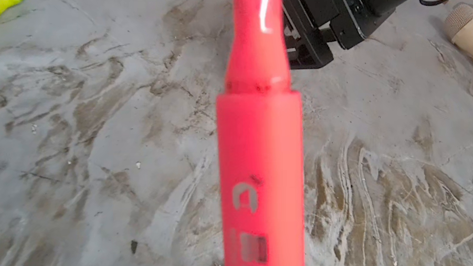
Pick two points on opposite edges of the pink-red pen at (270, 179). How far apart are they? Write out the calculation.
Physical span: about 1.3 cm
Opposite edges: (220, 181), (302, 178)
Span in pixels = sqrt((302 - 220)^2 + (181 - 178)^2) = 82 px
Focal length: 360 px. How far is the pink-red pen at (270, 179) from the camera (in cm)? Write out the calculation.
Distance = focal length * physical span / span in pixels = 360 * 1.3 / 82 = 5.7 cm
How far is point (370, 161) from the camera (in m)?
0.31
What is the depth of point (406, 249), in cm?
26.9
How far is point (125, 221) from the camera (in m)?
0.20
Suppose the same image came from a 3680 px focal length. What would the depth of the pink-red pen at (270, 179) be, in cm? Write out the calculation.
Distance = focal length * physical span / span in pixels = 3680 * 1.3 / 82 = 58.3 cm
